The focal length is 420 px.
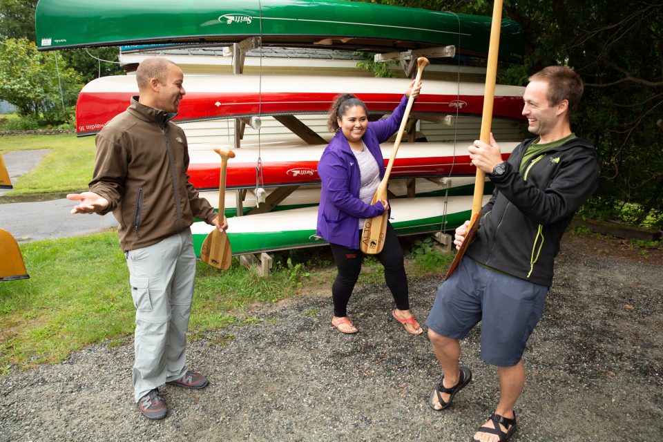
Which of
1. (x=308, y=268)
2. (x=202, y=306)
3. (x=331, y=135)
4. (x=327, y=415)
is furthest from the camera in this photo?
(x=331, y=135)

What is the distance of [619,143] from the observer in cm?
716

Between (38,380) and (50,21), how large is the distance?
316 cm

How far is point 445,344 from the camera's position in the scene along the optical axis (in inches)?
92.0

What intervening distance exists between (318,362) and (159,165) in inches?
68.7

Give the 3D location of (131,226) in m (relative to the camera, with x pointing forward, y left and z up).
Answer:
(2.29, 1.08, -0.03)

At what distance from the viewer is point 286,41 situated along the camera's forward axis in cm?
482

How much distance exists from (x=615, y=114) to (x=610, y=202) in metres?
1.48

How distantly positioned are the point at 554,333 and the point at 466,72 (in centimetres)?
521

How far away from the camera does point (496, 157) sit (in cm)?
179

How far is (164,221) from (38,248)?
153 inches

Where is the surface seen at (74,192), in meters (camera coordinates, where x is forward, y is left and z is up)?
(8.38, 5.07, 0.57)

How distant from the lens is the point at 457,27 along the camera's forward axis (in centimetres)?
513

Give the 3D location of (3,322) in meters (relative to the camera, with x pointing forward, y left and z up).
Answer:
(3.54, 2.73, -0.84)

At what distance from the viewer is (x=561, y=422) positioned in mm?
2496

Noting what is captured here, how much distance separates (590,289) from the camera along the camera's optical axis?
4.41 m

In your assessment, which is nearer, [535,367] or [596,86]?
[535,367]

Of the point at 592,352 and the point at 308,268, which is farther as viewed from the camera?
the point at 308,268

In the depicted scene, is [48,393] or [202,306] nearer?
[48,393]

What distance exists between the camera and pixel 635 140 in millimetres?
6996

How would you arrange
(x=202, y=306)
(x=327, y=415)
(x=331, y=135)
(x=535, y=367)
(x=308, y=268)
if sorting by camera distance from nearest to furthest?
(x=327, y=415), (x=535, y=367), (x=202, y=306), (x=308, y=268), (x=331, y=135)

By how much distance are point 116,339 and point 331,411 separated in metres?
1.87

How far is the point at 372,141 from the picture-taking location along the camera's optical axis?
10.8 ft
